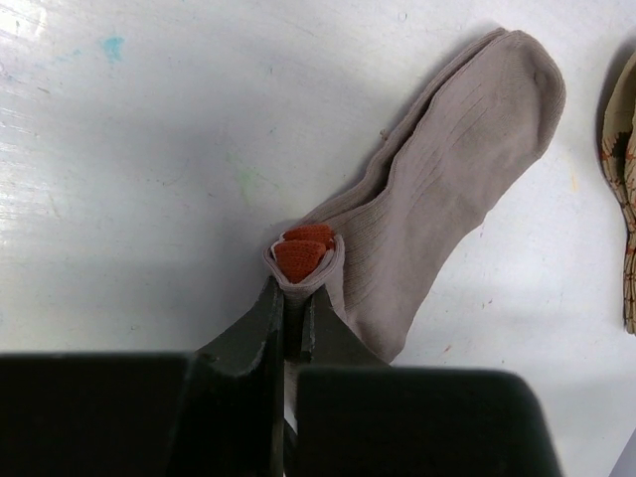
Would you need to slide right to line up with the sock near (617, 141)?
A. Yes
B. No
A
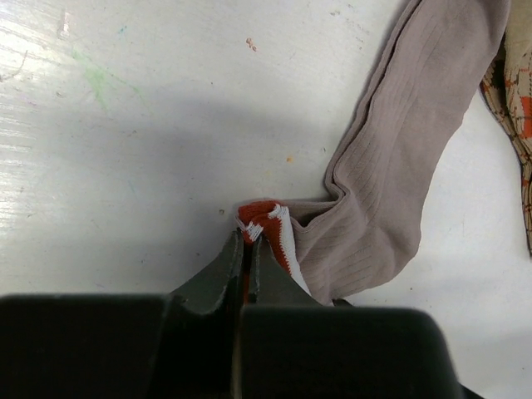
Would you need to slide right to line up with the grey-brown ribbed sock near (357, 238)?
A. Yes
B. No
A
